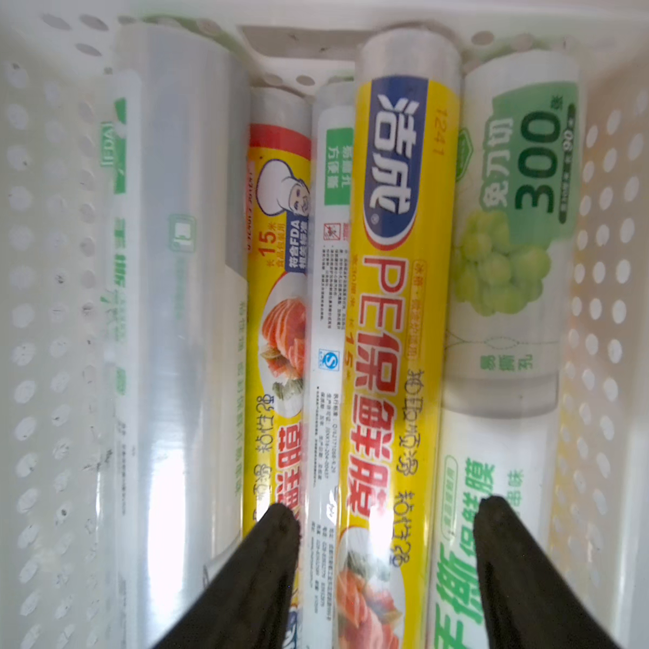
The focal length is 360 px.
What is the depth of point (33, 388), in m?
0.151
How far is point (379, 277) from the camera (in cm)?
13.7
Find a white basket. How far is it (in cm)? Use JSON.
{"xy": [34, 50], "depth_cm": 14.3}
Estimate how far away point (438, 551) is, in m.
0.146
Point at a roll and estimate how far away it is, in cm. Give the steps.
Location: (406, 106)
Opposite edges: (346, 337), (441, 341)
Size in pixels = sqrt((441 - 346)^2 + (341 - 337)^2) = 95 px
Physical size ≈ 3.7 cm
Depth = focal length * physical size / size in pixels = 360 * 3.7 / 95 = 14.0 cm
